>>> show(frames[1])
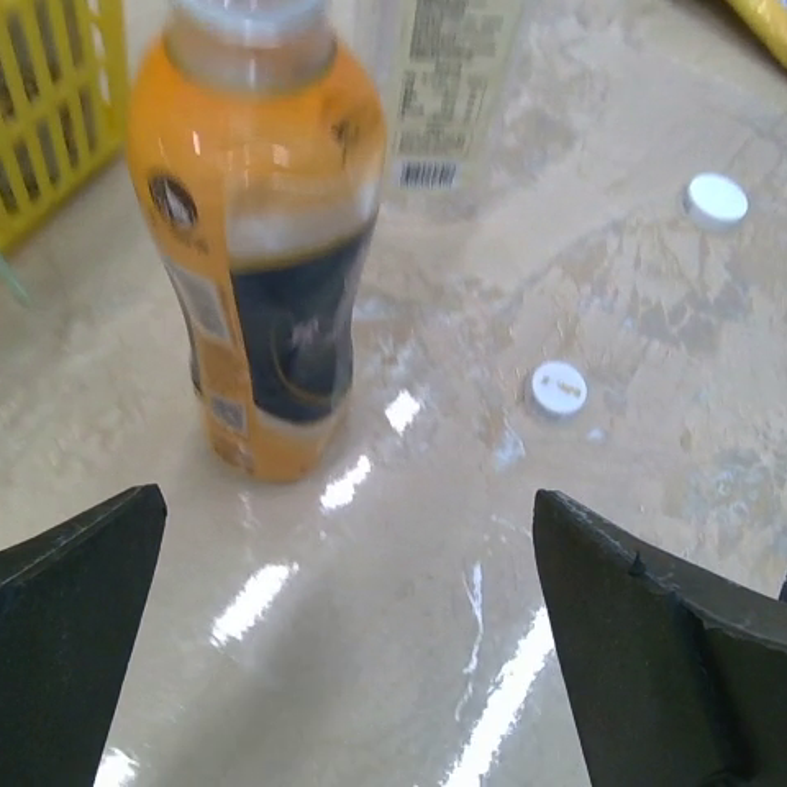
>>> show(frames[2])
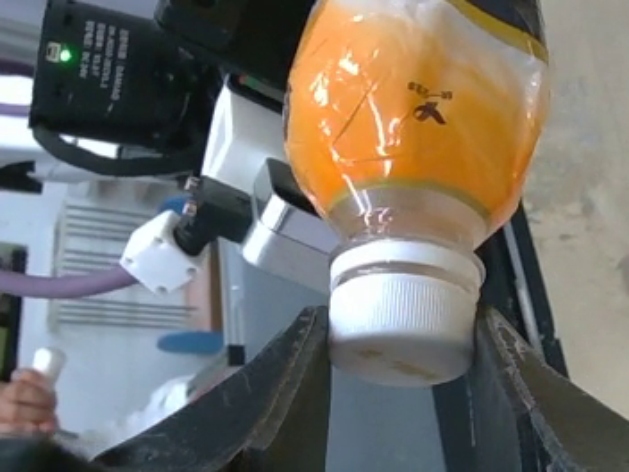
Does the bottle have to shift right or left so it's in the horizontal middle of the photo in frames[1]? Right
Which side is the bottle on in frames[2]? Right
